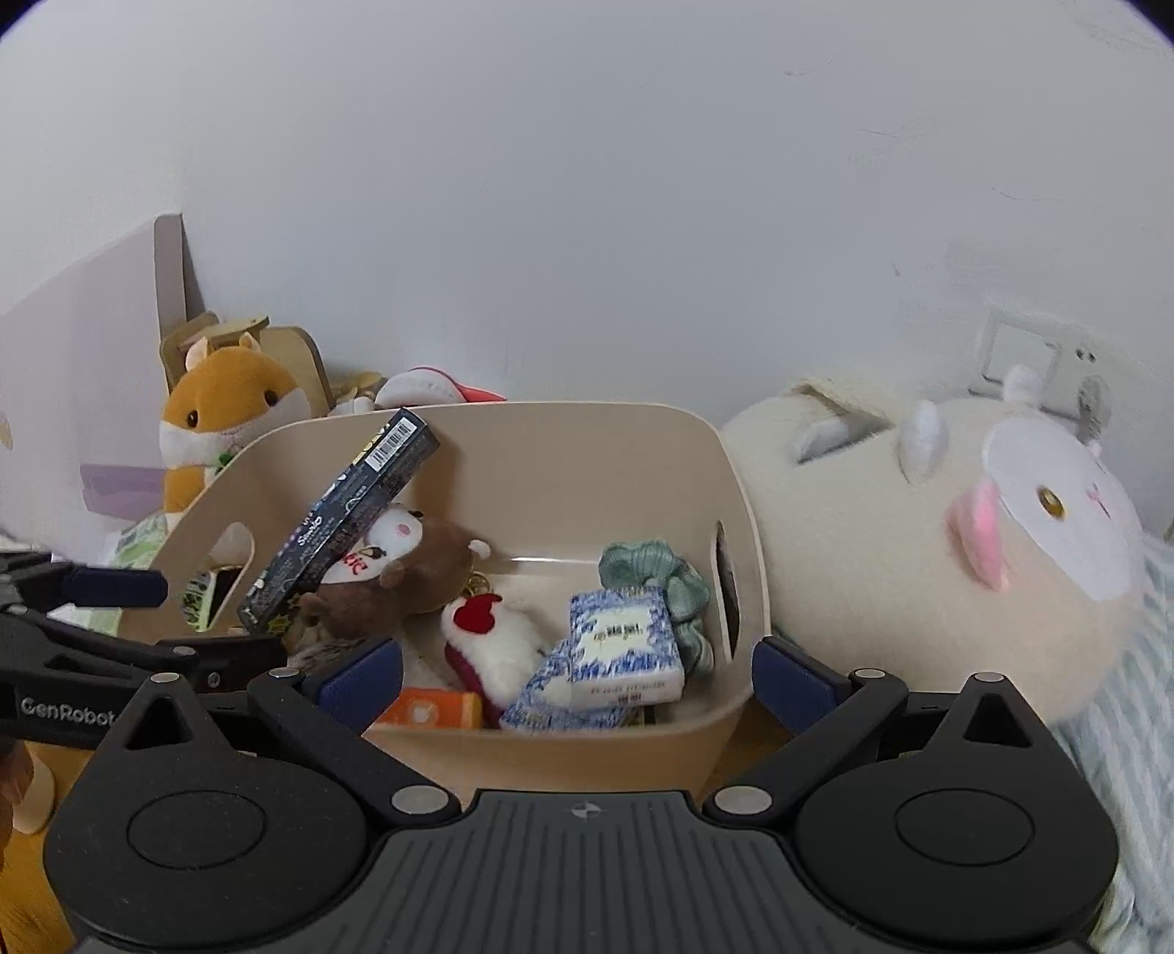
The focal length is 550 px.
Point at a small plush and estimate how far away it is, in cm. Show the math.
Position in the image: (495, 647)
Opposite edges: (457, 675), (533, 626)
Size in pixels = √((533 − 457)² + (675 − 626)²) = 90 px
Physical size ≈ 4.7 cm
Depth = focal length × physical size ÷ size in pixels = 550 × 4.7 ÷ 90 = 28.7 cm
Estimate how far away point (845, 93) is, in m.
0.270
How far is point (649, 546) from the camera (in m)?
0.285
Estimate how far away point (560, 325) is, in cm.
44.1
